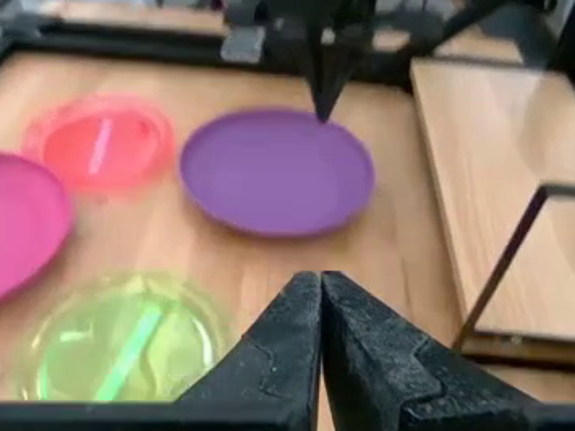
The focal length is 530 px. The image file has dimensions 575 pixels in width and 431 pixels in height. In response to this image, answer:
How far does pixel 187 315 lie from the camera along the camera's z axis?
417 millimetres

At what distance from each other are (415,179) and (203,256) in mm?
248

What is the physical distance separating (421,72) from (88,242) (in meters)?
0.439

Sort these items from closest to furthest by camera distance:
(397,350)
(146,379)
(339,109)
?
(397,350)
(146,379)
(339,109)

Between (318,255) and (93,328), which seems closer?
(93,328)

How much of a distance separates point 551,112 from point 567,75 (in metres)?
0.104

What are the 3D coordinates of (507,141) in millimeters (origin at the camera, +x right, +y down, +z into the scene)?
(230, -77, 553)

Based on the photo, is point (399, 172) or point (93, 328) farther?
point (399, 172)

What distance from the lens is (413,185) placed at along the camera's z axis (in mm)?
560

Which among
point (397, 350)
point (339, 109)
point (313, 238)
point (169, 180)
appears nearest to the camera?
point (397, 350)

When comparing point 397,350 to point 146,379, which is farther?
point 146,379

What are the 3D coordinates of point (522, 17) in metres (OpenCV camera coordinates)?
(0.414, -0.350, 0.925)

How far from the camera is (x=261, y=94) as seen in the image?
0.663 m

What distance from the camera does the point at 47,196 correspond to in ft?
1.570

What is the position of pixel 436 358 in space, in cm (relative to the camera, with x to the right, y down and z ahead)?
(1.9, 1.8, 6.8)

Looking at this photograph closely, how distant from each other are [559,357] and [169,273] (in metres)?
0.316

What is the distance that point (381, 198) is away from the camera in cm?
54.0

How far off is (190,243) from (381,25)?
0.248m

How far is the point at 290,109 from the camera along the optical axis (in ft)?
1.970

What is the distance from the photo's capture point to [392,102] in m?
0.676

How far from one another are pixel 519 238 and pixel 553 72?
0.462m

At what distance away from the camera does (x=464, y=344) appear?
0.395 m

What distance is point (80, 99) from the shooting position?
615 millimetres
